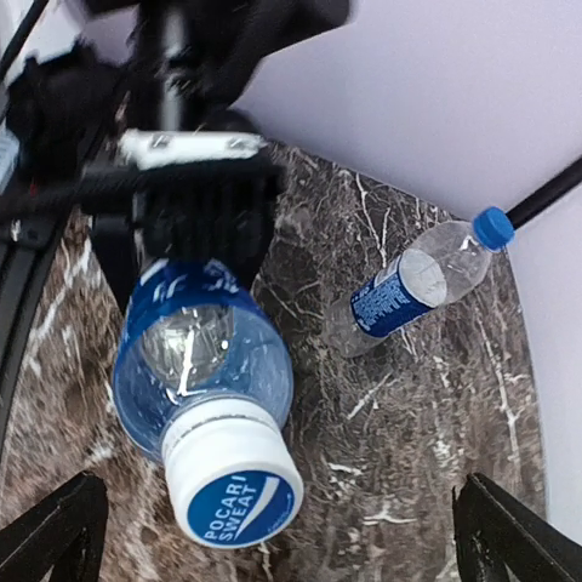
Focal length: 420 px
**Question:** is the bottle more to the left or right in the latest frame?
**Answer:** right

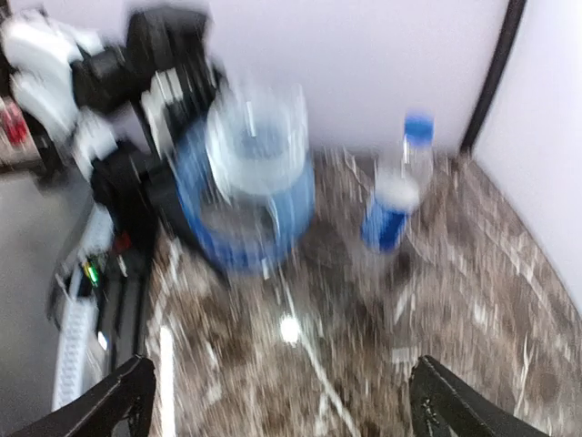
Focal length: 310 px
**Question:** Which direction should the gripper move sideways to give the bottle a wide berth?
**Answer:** left

